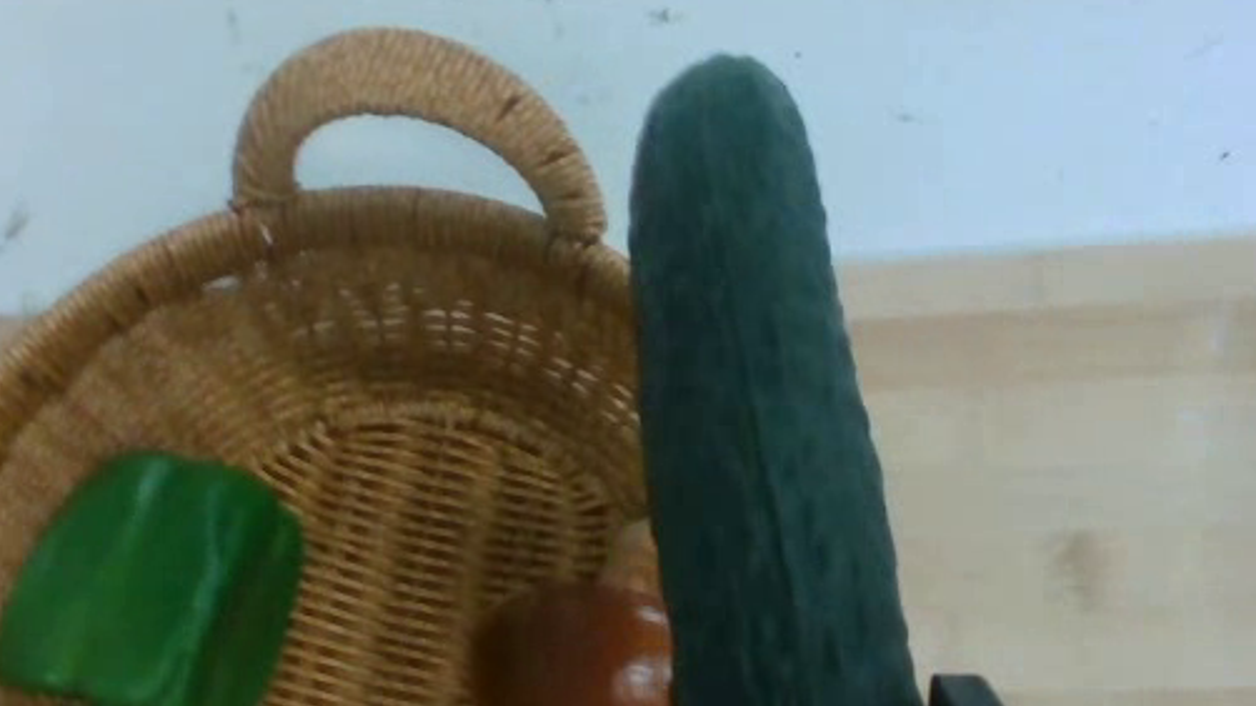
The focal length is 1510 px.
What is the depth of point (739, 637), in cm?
17.3
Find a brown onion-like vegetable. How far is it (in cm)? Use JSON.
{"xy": [569, 659], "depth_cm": 39.8}
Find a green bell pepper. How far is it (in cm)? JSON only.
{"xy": [151, 597], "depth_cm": 43.2}
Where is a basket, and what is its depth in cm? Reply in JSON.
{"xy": [401, 354], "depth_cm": 49.0}
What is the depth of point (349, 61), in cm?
39.2
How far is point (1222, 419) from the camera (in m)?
0.454
